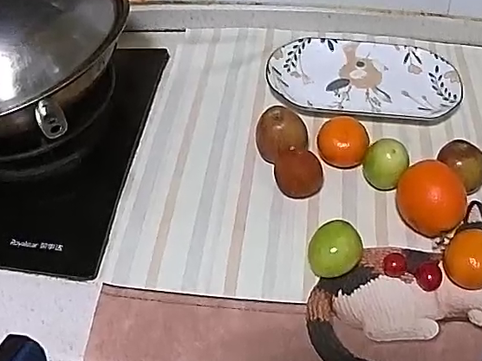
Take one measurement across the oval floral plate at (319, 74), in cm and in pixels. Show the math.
Physical size ≈ 28.1 cm
Opposite edges: (267, 69), (462, 87)
Size in pixels = √((462 − 267)² + (87 − 69)²) = 196 px
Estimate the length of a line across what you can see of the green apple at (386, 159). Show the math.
Physical size ≈ 6.0 cm
Opposite edges: (370, 184), (399, 141)
Size in pixels = √((399 − 370)² + (184 − 141)²) = 52 px
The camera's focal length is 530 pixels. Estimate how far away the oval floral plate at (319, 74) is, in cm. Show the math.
Depth = focal length × physical size ÷ size in pixels = 530 × 28.1 ÷ 196 = 76.0 cm
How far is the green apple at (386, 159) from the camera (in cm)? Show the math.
Depth = focal length × physical size ÷ size in pixels = 530 × 6.0 ÷ 52 = 61.2 cm
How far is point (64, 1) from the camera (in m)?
0.61
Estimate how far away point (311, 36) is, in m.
0.82
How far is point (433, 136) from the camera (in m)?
0.69
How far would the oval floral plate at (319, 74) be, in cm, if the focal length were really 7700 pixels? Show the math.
Depth = focal length × physical size ÷ size in pixels = 7700 × 28.1 ÷ 196 = 1103.9 cm
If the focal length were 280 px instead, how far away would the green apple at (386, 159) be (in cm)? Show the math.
Depth = focal length × physical size ÷ size in pixels = 280 × 6.0 ÷ 52 = 32.3 cm
